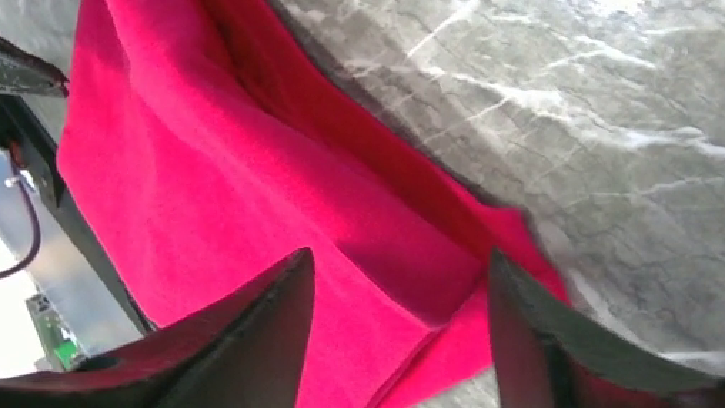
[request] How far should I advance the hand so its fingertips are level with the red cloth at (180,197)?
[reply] Something like 6.4 centimeters.
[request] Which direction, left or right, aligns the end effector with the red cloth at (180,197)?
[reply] Should be left.
